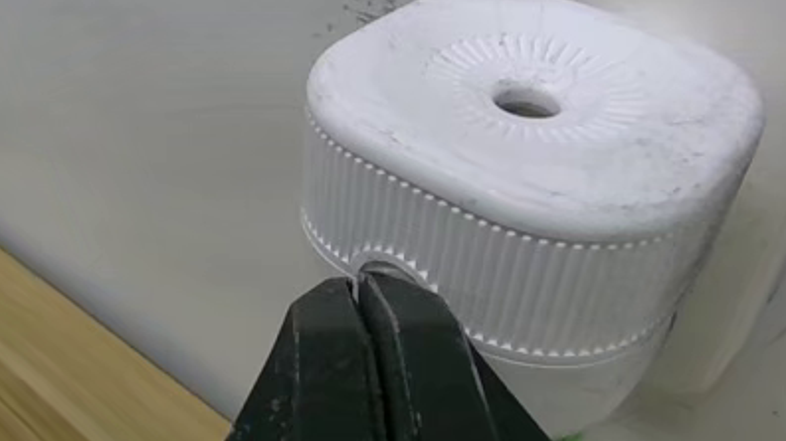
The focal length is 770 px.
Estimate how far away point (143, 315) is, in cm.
41.6
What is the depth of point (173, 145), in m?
0.31
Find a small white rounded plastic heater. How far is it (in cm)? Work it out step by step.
Location: (533, 153)
Endpoints: (310, 83), (694, 275)
Apparent size = sqrt((694 - 310)**2 + (275 - 83)**2) = 429 px
Actual size ~ 5.7 cm
Depth = focal length * actual size / apparent size = 770 * 5.7 / 429 = 10.2 cm
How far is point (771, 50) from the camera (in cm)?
11.8
